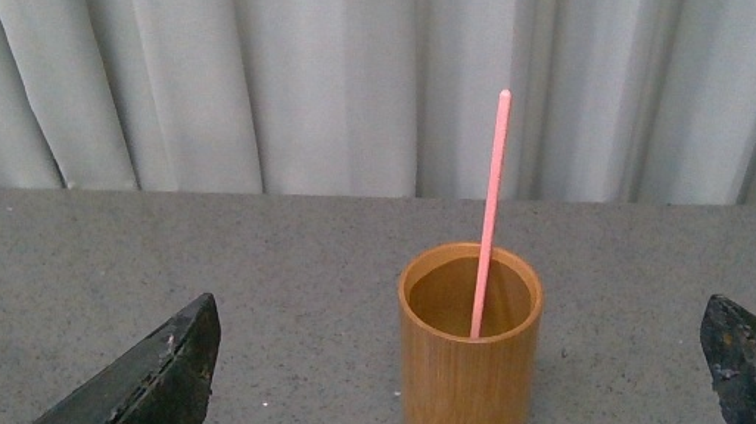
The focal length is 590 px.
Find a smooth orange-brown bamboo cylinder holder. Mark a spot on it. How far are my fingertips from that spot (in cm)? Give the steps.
Where the fingertips would meet: at (447, 309), depth ≈ 10.0 cm
Smooth orange-brown bamboo cylinder holder: at (467, 387), depth ≈ 31.4 cm
Forward = object depth − fingertip depth = 31.4 − 10.0 = 21.4 cm
Right of the fingertips ≈ 2.8 cm
Down from the fingertips ≈ 9.0 cm
Distance = √(forward² + right² + down²) = √(21.4² + 2.8² + 9.0²) = 23.4 cm
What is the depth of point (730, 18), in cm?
55.9
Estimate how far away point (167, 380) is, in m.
0.08
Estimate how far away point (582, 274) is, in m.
0.54
